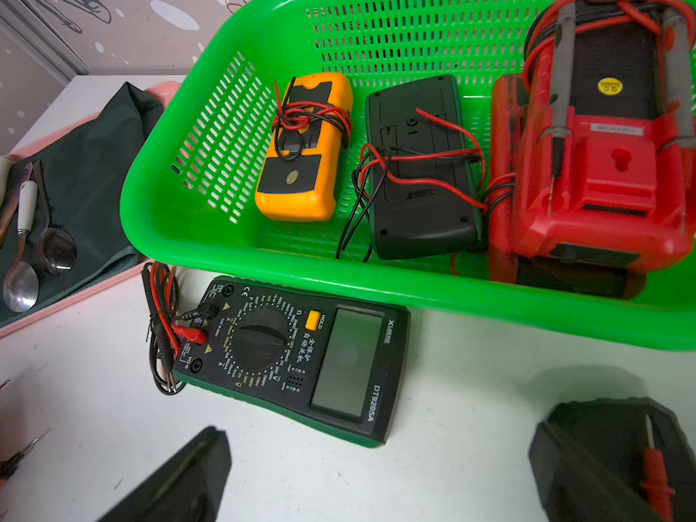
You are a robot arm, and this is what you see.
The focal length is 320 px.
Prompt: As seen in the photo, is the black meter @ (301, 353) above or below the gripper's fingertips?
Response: above

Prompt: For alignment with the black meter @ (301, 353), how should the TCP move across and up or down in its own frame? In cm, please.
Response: 5.3 cm to the left / 6.2 cm down

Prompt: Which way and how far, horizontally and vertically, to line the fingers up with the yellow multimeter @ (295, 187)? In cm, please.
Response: 6.9 cm to the left / 2.2 cm up

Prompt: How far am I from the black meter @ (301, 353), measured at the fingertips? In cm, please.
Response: approx. 13.4 cm

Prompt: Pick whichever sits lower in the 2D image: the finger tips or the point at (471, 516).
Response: the point at (471, 516)

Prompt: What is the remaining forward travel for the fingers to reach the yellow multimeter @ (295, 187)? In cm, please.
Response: approx. 19.8 cm

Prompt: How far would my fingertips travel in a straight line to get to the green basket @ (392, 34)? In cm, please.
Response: approx. 31.3 cm

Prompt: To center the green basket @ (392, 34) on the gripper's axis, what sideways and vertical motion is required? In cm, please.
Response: 1.2 cm to the right / 13.2 cm up

